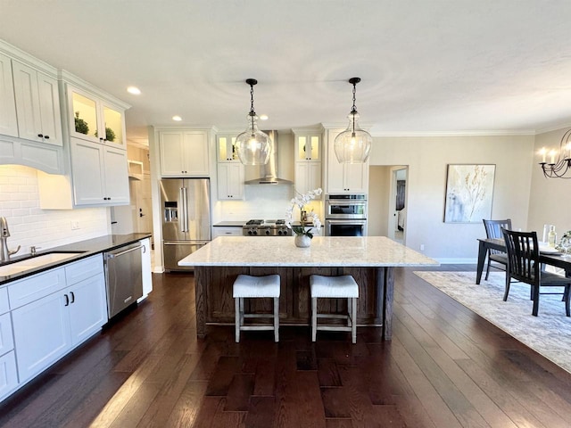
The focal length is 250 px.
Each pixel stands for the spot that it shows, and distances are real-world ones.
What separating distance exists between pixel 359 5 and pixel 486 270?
499cm

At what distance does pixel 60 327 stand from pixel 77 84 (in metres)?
2.54

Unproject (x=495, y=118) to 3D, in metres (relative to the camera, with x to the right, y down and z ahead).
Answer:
(3.58, -1.63, 4.30)

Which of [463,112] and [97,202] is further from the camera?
[463,112]

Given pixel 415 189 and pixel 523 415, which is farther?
pixel 415 189

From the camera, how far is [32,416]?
1724 millimetres

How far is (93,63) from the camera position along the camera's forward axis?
2.47 metres

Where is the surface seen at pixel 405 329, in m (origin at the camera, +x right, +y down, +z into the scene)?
(1.35, 1.30, 2.84)

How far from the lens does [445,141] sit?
17.5ft

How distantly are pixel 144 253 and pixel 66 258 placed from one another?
112 centimetres

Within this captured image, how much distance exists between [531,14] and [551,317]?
3286 mm

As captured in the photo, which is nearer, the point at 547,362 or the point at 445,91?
the point at 547,362

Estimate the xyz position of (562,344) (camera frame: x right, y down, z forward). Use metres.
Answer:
(2.75, 1.30, 2.51)

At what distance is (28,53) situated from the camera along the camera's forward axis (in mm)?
2285

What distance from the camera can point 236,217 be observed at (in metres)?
5.49

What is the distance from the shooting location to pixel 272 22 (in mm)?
1851

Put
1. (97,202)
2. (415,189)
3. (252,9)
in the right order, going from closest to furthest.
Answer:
1. (252,9)
2. (97,202)
3. (415,189)

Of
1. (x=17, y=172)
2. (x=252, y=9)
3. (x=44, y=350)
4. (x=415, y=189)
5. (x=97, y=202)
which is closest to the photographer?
(x=252, y=9)

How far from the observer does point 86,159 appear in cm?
296

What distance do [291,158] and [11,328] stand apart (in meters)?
4.59

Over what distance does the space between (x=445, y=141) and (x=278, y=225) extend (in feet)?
12.9

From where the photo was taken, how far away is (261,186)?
5426 mm

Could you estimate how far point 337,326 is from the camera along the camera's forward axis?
8.54ft
